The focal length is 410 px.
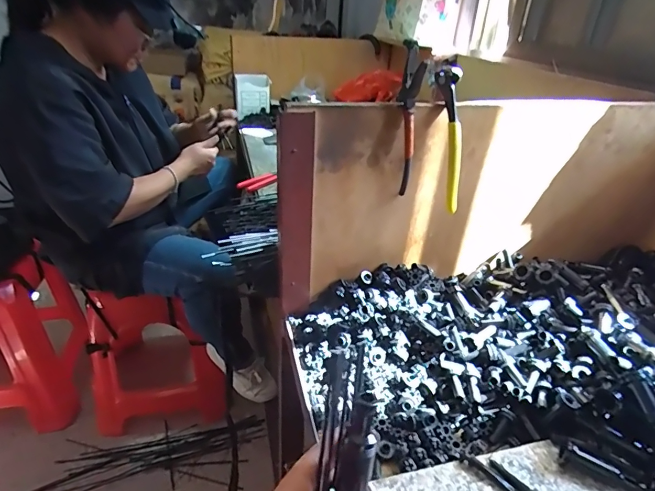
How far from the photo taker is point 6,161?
32.91 inches

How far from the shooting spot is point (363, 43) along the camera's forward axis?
1.649m

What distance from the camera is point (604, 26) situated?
35.94 inches

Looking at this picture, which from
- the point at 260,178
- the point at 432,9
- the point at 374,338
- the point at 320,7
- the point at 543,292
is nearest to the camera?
the point at 374,338

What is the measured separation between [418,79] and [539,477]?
0.398 meters

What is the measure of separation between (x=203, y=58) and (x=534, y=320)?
2221 millimetres

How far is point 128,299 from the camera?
41.31 inches

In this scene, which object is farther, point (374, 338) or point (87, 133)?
point (87, 133)

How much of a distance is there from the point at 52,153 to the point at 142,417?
86.9 cm

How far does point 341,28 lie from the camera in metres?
2.463

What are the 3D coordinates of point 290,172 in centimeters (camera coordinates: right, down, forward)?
(-4.3, -8.3, 46.8)

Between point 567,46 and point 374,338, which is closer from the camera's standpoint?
point 374,338

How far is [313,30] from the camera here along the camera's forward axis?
8.202 feet

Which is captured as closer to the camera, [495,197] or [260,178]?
[495,197]

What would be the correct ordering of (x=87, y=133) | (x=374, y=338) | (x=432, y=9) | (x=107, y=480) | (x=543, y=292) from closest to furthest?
(x=374, y=338) → (x=543, y=292) → (x=87, y=133) → (x=107, y=480) → (x=432, y=9)

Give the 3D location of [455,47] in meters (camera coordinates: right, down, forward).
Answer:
(0.423, -0.658, 1.364)

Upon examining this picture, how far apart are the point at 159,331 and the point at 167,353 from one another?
246mm

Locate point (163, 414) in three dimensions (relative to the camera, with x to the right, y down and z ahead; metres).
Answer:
(-0.525, 0.542, 1.314)

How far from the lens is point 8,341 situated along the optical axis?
1.141m

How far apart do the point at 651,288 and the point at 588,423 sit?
306 millimetres

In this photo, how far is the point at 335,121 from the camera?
0.445m

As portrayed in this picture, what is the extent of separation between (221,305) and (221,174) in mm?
713

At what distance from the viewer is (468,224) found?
58.0 centimetres
